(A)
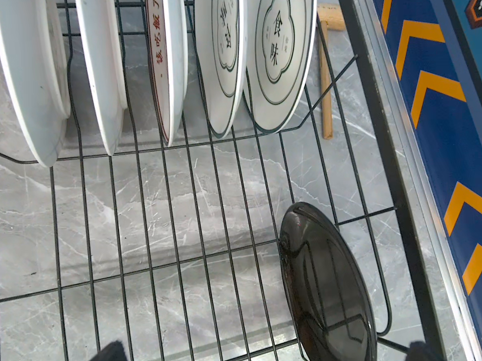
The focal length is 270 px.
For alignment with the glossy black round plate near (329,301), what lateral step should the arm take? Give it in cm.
4.9 right
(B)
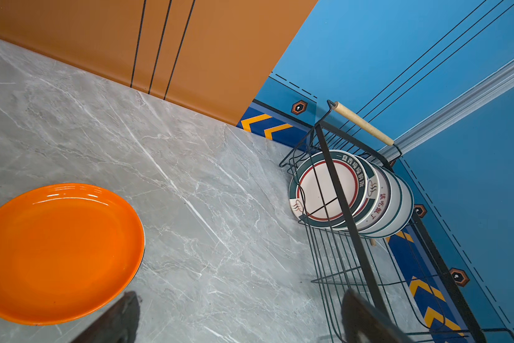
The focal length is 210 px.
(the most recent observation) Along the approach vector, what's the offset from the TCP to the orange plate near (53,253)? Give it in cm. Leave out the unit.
12.2
